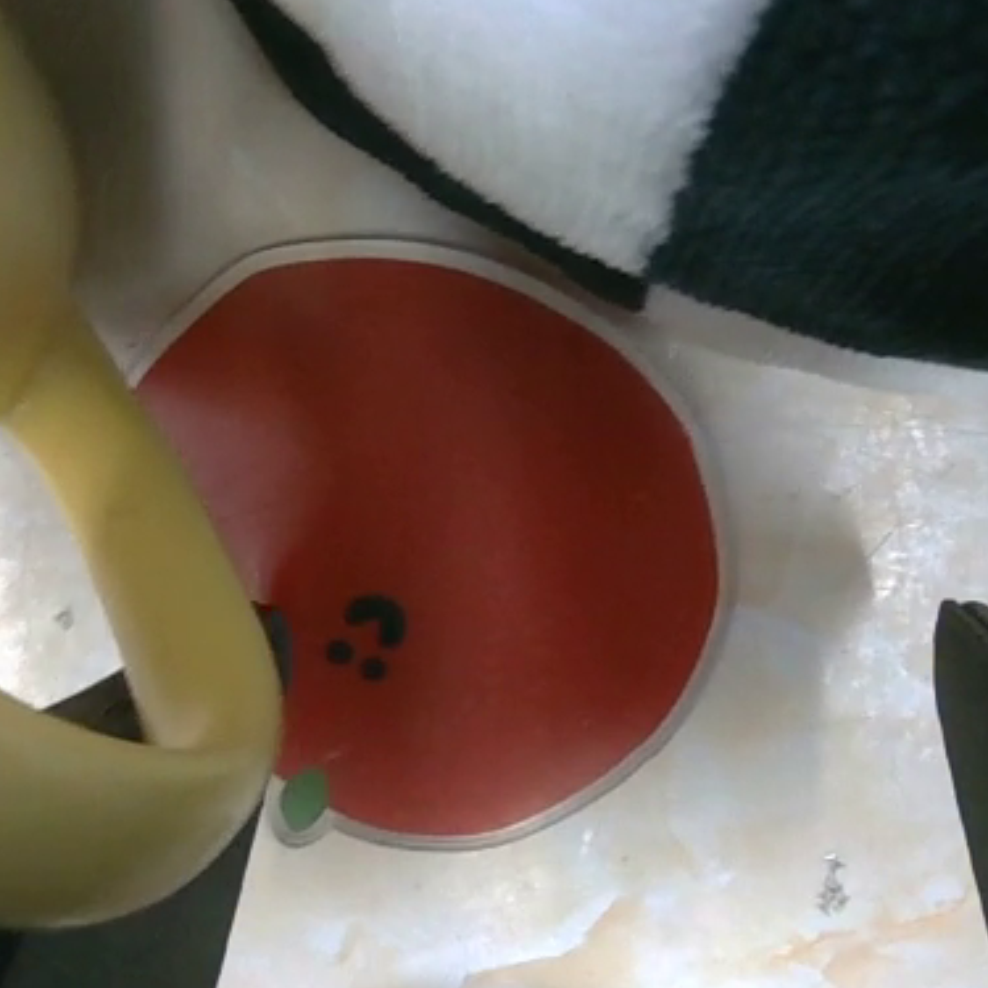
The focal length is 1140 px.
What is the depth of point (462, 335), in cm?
15.2
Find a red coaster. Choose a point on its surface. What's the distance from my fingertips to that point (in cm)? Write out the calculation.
Where the fingertips would meet: at (606, 633), depth ≈ 14.9 cm
Red coaster: at (499, 538), depth ≈ 15.7 cm
Ahead = object depth − fingertip depth = 15.7 − 14.9 = 0.8 cm
Right of the fingertips ≈ -1.5 cm
Down from the fingertips ≈ -1.2 cm
Distance = √(ahead² + right² + down²) = √(0.8² + (-1.5)² + (-1.2)²) = 2.1 cm
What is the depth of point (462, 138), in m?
0.079
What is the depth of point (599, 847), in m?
0.169
